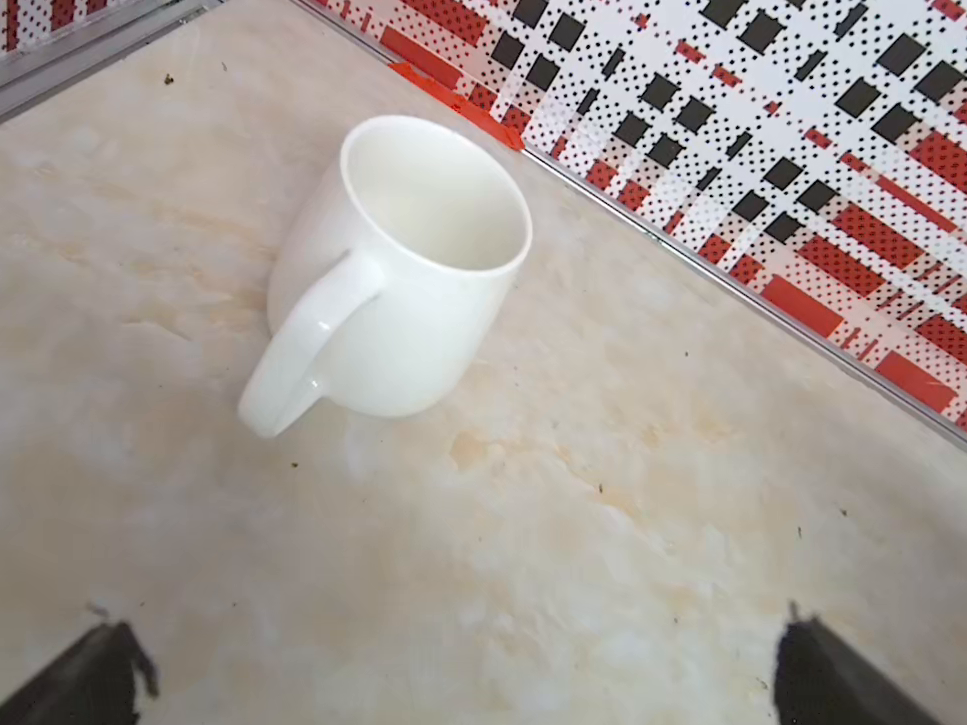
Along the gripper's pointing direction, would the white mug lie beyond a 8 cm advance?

Yes.

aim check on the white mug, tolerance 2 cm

No.

